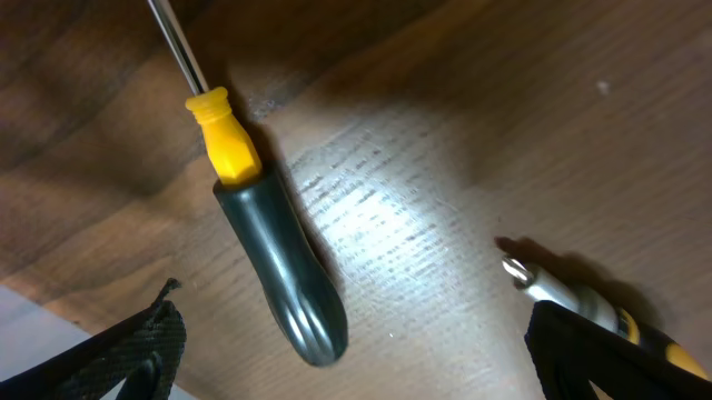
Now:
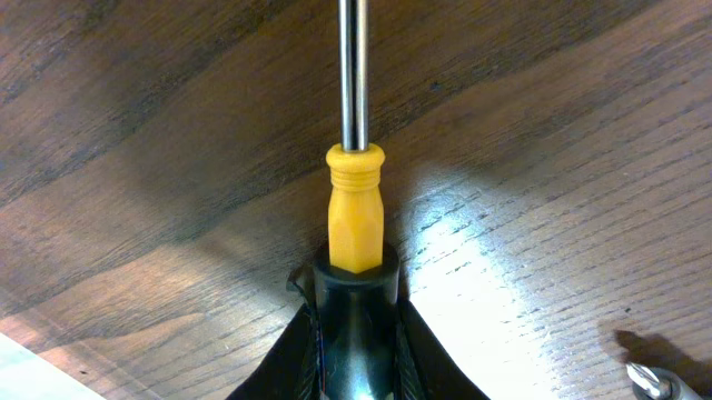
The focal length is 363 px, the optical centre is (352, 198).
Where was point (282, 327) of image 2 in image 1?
[237, 261]
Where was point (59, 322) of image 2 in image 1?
[53, 277]
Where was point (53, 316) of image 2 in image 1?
[47, 272]
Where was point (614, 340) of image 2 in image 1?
[496, 245]
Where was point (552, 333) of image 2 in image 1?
[449, 245]
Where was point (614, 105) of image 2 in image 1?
[451, 61]
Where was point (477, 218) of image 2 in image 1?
[372, 155]
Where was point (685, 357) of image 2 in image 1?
[550, 254]
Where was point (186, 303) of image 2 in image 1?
[158, 249]
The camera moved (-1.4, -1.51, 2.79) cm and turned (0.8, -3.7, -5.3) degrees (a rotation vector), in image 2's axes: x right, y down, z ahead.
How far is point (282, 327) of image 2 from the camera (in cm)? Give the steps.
Same point in image 1: (237, 261)
Lens distortion: small
Without the rotation = (237, 261) rotated by (-0.8, 3.7, 5.3) degrees = (257, 255)
Parallax in y = 255 - 327 = -72 px
Pixels from centre = 255 - 198 = 57 px
Depth = (focal length · move down - pixels from centre · move ahead) / parallax = (363 · (-1.51) - 57 · 2.79) / (-72) = (-548.13 - 159.03) / (-72) = -707.16 / (-72) = 9.8 cm
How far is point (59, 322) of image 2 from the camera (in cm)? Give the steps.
Same point in image 1: (53, 277)
Lens distortion: small
Without the rotation = (53, 277) rotated by (-0.8, 3.7, 5.3) degrees = (84, 253)
Parallax in y = 253 - 322 = -69 px
Pixels from centre = 253 - 198 = 55 px
Depth = (focal length · move down - pixels from centre · move ahead) / parallax = (363 · (-1.51) - 55 · 2.79) / (-69) = (-548.13 - 153.45) / (-69) = -701.58 / (-69) = 10.2 cm
